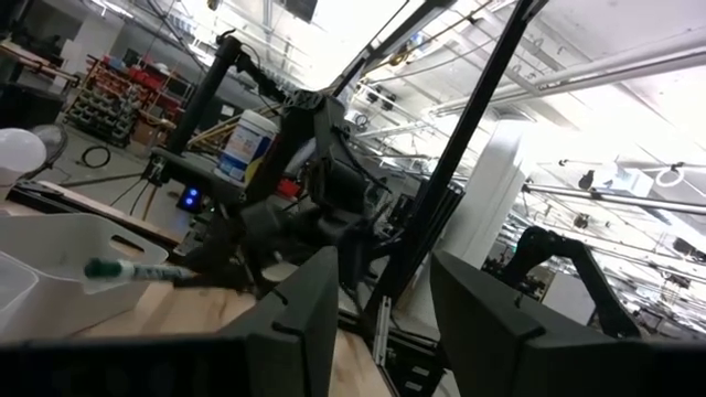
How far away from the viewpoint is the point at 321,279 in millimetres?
83

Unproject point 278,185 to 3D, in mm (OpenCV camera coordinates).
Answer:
(-158, -33, 727)

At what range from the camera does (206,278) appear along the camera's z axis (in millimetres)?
429

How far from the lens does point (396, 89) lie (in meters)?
5.357

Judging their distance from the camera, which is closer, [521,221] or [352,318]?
[352,318]

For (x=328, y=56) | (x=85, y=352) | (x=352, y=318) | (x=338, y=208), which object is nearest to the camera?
(x=85, y=352)

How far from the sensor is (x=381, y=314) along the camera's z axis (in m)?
0.906

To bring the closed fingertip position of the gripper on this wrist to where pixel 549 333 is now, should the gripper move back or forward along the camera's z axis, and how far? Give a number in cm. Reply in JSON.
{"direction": "back", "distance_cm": 4.9}

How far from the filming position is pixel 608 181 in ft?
14.219

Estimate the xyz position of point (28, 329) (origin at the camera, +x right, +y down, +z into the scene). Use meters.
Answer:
(-0.335, 0.130, 0.361)

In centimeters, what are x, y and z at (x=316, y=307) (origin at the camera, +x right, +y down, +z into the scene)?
(-0.8, 2.1, 7.0)

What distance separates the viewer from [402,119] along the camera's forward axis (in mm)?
5373

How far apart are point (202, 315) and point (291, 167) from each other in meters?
0.314

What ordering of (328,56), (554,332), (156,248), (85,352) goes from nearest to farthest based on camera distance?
(85,352)
(554,332)
(156,248)
(328,56)

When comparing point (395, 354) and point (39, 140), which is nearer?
point (39, 140)

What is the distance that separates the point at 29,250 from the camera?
18.89 inches

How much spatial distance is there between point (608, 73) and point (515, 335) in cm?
365.5

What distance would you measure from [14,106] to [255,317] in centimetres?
460.2

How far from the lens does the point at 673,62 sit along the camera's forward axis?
2440mm

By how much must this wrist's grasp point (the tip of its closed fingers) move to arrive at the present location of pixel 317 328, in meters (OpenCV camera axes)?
(-0.018, 0.006, -0.037)

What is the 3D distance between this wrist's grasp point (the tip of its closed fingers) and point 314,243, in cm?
33.3

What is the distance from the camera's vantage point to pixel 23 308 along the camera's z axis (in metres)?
0.350

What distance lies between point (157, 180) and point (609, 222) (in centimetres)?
557.9

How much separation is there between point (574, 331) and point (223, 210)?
1.474 ft

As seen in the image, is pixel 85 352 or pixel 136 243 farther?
pixel 136 243

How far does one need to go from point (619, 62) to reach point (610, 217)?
9.590 feet

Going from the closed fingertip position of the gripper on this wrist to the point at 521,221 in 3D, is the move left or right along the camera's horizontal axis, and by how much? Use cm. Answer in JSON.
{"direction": "right", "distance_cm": 242.6}
